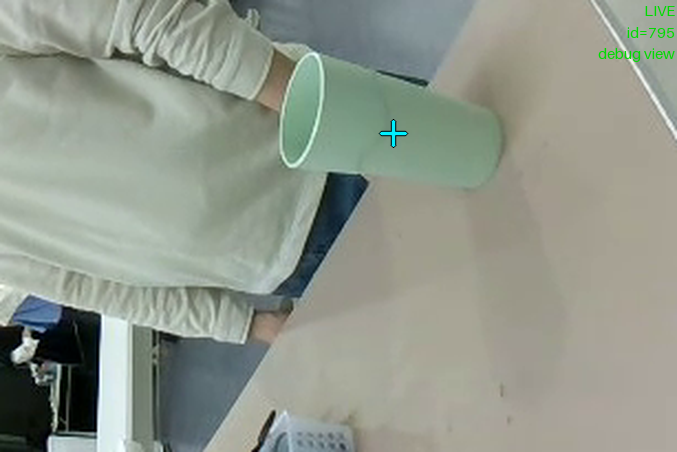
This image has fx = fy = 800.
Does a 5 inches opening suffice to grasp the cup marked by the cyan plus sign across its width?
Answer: yes
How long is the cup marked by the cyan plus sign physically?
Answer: approx. 6.8 inches
